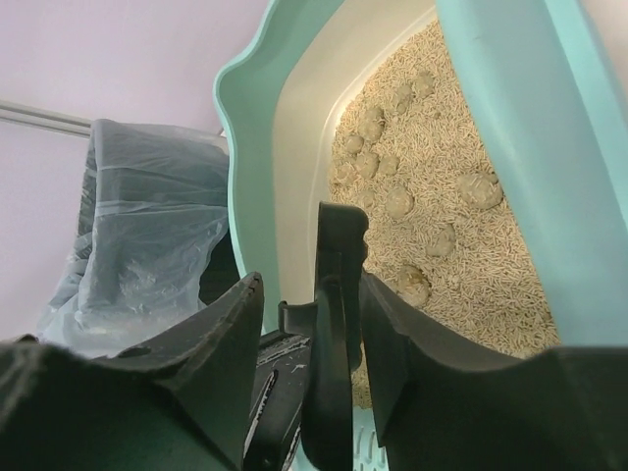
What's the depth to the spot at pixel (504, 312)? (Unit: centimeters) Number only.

29.4

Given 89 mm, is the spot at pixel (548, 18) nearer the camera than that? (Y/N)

N

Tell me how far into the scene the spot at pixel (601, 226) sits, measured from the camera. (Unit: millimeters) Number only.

164

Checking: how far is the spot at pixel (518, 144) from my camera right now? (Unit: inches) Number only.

6.6

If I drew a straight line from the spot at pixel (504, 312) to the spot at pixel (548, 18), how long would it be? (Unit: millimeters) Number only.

199

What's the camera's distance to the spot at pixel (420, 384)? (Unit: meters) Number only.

0.068

